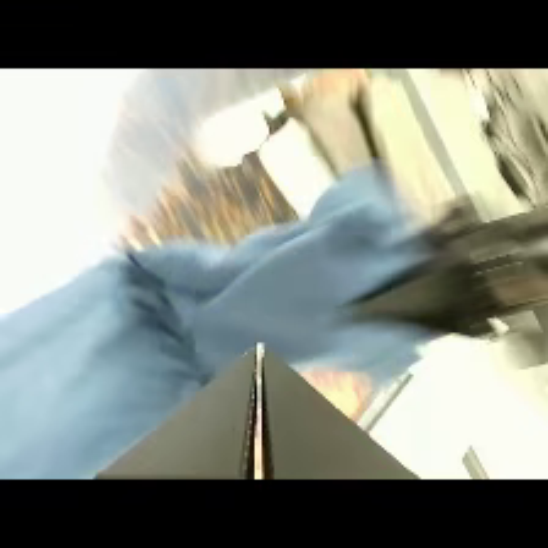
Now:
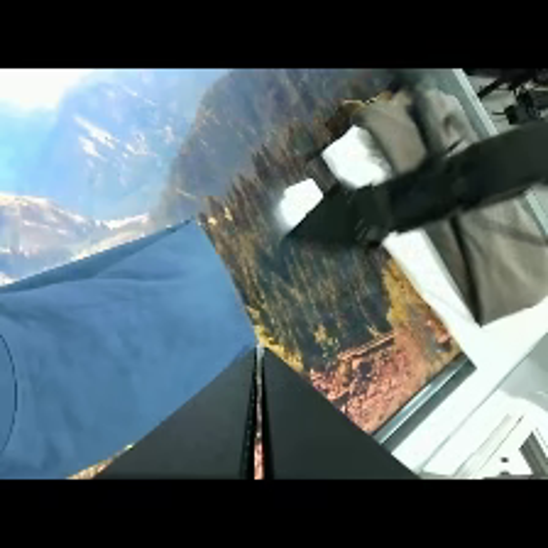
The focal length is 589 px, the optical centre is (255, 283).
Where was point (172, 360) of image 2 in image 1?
[104, 421]
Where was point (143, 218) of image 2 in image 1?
[65, 262]
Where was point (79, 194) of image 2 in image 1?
out of view
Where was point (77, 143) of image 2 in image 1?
out of view
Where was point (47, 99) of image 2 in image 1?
out of view
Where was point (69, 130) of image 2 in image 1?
out of view
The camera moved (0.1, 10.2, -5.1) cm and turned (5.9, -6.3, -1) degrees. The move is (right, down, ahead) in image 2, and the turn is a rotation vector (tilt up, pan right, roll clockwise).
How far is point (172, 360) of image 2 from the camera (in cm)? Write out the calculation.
Match in image 1: (104, 421)
Lens distortion: small
Corrected for the turn = (104, 421) rotated by (-5.9, 6.3, 1) degrees = (165, 481)
Parallax in y = 481 − 360 = 121 px
Pixels from centre = 481 − 283 = 198 px
Depth = (focal length × move down − pixels from centre × move ahead) ÷ parallax = (589 × 10.2 − 198 × (-5.1)) ÷ 121 = (6007.8 − (-1009.8)) ÷ 121 = 7017.6 ÷ 121 = 58.0 cm
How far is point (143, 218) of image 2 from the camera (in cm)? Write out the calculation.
Match in image 1: (65, 262)
Lens distortion: small
Corrected for the turn = (65, 262) rotated by (-5.9, 6.3, 1) degrees = (134, 320)
Parallax in y = 320 − 218 = 102 px
Pixels from centre = 320 − 283 = 37 px
Depth = (focal length × move down − pixels from centre × move ahead) ÷ parallax = (589 × 10.2 − 37 × (-5.1)) ÷ 102 = (6007.8 − (-188.7)) ÷ 102 = 6196.5 ÷ 102 = 60.8 cm
